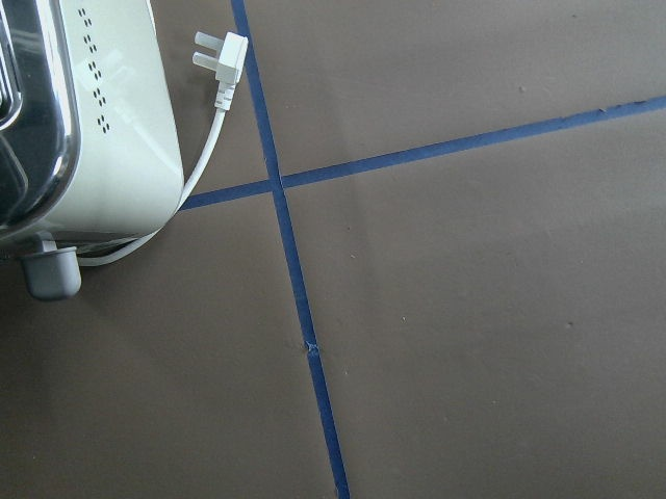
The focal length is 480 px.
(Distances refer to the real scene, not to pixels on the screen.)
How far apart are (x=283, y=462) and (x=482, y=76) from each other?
0.342m

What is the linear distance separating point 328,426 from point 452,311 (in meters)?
0.134

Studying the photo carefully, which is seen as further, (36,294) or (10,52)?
(36,294)

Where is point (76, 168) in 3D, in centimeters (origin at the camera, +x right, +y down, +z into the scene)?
(-11.3, -3.7, 21.3)

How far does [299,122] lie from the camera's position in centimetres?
37.9

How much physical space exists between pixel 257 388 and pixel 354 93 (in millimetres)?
245

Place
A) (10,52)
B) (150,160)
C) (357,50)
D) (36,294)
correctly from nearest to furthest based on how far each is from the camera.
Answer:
1. (10,52)
2. (36,294)
3. (150,160)
4. (357,50)

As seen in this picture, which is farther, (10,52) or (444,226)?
(444,226)

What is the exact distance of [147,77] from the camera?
318 millimetres

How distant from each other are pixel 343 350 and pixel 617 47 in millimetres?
323

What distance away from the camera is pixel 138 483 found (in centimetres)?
38.2

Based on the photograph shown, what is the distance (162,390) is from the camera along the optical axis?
38.1 cm

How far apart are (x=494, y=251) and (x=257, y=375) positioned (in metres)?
0.211

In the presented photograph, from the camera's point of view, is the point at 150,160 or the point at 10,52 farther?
the point at 150,160

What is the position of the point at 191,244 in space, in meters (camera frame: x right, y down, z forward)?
(-0.111, -0.006, 0.380)

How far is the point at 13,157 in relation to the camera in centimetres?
20.1

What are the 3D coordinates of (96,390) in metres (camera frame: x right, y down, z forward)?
(-0.187, 0.109, 0.381)

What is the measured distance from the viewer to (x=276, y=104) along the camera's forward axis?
0.379 m

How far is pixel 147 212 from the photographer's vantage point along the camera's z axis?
30.9 centimetres

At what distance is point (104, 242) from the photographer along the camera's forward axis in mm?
314

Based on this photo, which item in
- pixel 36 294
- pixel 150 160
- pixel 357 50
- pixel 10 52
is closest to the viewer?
pixel 10 52

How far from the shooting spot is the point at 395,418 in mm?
383

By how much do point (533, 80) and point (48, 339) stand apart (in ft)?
1.418
